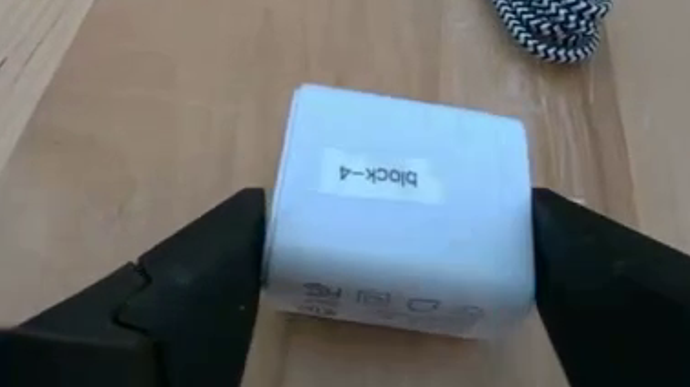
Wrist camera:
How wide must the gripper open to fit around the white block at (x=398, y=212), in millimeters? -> 44mm
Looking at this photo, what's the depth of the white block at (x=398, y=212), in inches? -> 4in
